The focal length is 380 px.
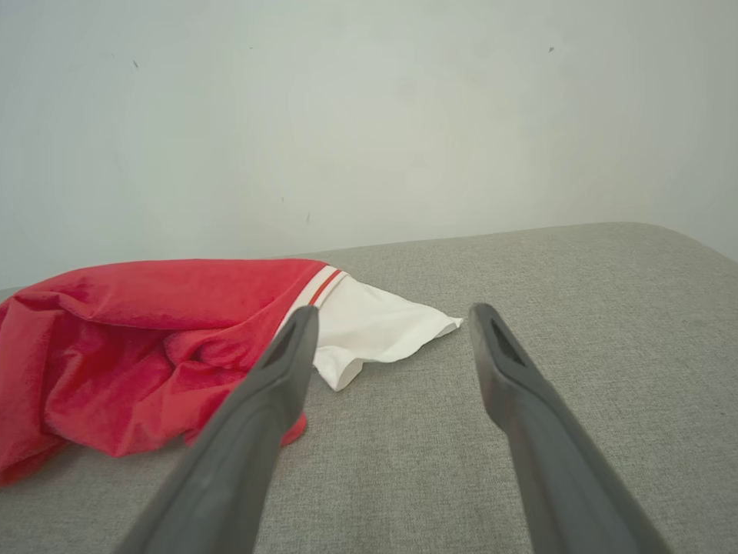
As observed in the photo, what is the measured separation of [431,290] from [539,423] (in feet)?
0.883

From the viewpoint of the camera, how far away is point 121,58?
560 mm

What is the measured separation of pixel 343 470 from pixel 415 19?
544 mm

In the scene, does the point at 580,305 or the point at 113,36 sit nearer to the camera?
the point at 580,305

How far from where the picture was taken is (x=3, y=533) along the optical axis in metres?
0.199

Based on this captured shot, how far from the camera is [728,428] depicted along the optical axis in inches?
6.96

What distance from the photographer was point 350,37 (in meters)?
0.525

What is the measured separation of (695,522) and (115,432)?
0.298 meters

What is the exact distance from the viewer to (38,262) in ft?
2.296

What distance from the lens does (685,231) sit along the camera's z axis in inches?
22.93

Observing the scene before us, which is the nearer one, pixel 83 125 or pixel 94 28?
pixel 94 28

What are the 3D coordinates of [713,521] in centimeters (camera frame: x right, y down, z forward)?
(15.6, 11.0, 14.2)

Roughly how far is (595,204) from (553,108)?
0.542 feet

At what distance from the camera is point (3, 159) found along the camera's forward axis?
631 mm

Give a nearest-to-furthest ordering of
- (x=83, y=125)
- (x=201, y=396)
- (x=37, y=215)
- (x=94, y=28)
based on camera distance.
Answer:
(x=201, y=396) < (x=94, y=28) < (x=83, y=125) < (x=37, y=215)

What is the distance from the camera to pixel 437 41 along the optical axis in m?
0.517

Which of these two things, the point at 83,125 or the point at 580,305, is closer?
the point at 580,305

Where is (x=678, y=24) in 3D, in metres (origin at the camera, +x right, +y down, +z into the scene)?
(0.414, -0.342, 0.475)

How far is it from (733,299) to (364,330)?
0.995ft

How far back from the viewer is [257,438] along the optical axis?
0.072 m

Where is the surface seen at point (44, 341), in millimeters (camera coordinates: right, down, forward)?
(-185, 37, 227)

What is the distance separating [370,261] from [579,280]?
8.33 inches

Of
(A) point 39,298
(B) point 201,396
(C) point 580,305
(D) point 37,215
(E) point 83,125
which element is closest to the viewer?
(B) point 201,396
